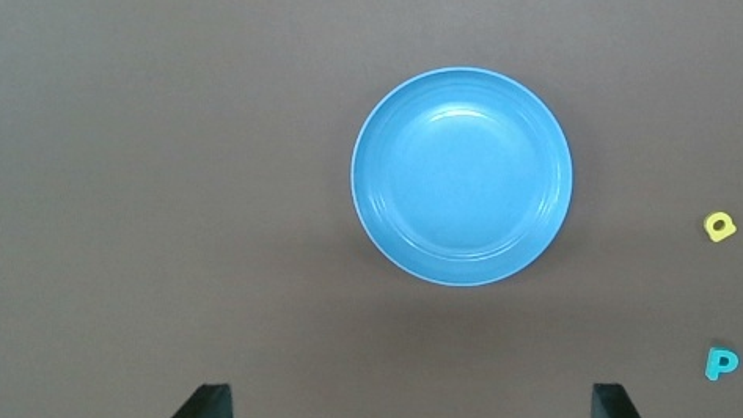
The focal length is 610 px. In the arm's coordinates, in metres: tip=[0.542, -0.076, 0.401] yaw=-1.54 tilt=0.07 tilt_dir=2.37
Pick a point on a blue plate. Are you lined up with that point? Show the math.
Blue plate: at (459, 168)
Where the gripper would land: (464, 174)
Error right in the image: about -0.004 m
Error up in the image: about 0.005 m
Image right, in the arm's axes = (cos(yaw), sin(yaw)) = (cos(-1.54), sin(-1.54)) = (0.031, -1.000)
Image up, in the arm's axes = (-sin(yaw), cos(yaw)) = (1.000, 0.031)
Move = error right * image right + error up * image up = -0.004 * (0.031, -1.000) + 0.005 * (1.000, 0.031) = (0.005, 0.004) m
Goal = tip + move = (0.542, -0.076) + (0.005, 0.004) = (0.547, -0.072) m
Distance to move = sqrt(0.005^2 + 0.004^2) = 0.006 m
Lined up (within 0.02 m)? 0.006 < 0.02, so yes
